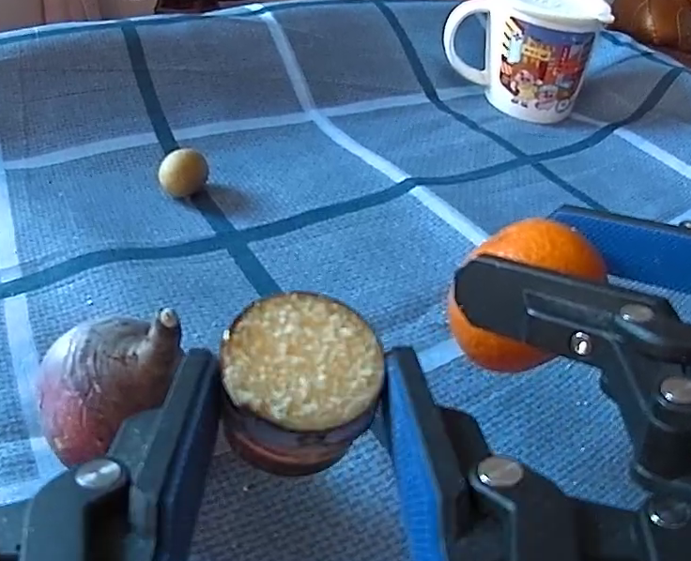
[INFO] the blue checked tablecloth seen at (34,188) distance from viewpoint: 0.27 m
[INFO] range to the whole dark red fruit seen at (99,383): 0.14 m
[INFO] the orange seen at (551,247) vs the small yellow fruit seen at (184,173) closest: The orange
[INFO] estimated 3D distance, the whole dark red fruit seen at (99,383) to the orange seen at (551,247): 0.12 m
[INFO] sensor-to-pixel (612,134) distance: 0.40 m
